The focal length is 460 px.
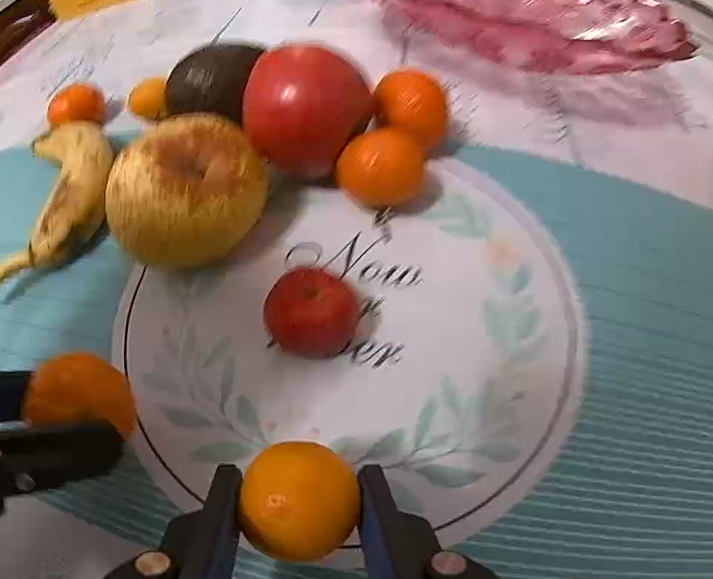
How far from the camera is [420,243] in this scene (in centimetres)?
19.9

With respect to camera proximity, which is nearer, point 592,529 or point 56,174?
point 592,529

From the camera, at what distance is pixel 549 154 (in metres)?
0.237

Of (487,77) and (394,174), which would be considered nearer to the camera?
(394,174)

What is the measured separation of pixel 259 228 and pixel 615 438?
0.585 feet

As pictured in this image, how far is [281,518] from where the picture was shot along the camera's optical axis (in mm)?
86

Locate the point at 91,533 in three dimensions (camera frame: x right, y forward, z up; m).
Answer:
(-0.098, 0.129, -0.089)

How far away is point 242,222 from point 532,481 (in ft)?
0.488

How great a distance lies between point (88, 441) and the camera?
0.108 metres

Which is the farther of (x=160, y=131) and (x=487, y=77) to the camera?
(x=487, y=77)

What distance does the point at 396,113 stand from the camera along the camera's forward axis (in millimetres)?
208

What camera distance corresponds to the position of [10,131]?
1.006 feet

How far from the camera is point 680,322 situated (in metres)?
0.175

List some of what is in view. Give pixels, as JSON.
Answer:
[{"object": "tablecloth", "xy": [704, 369]}]

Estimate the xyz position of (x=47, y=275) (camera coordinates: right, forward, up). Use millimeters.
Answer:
(-163, 201, 13)

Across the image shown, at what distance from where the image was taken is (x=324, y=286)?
0.513 ft

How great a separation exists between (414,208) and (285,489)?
15.3 centimetres

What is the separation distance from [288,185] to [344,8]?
25.9cm
